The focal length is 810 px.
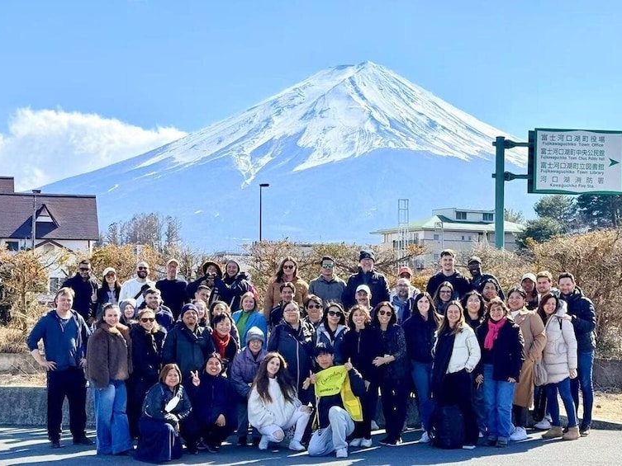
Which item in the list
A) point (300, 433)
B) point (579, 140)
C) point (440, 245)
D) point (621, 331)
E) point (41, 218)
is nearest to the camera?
point (300, 433)

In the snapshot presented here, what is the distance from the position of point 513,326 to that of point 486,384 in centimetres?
70

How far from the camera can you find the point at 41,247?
52.4 feet

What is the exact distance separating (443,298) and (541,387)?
149 cm

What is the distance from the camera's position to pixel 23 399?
31.7 ft

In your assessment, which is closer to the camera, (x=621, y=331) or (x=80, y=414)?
(x=80, y=414)

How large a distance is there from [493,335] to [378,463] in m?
1.90

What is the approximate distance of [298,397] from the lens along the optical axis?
8.62 metres

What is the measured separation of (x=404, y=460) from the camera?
25.4 feet

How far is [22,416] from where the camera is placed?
9.65 meters

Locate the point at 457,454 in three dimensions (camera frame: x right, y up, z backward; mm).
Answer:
(1453, -2201, -8036)

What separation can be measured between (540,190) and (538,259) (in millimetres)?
6316

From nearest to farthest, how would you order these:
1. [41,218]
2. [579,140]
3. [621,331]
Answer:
[621,331], [579,140], [41,218]

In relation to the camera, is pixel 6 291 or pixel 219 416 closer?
pixel 219 416

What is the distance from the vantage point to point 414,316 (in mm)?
8857

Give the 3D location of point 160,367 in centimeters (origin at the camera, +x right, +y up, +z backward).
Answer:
(-157, -141, -846)

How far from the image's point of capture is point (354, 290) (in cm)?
1055

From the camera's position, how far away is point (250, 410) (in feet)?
27.4

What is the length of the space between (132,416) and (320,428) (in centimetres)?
197

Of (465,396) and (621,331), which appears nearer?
(465,396)

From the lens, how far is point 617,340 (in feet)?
43.4

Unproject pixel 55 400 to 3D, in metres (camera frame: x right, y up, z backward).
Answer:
(-2.65, -1.74, -8.40)

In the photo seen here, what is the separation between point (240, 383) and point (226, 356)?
17.5 inches
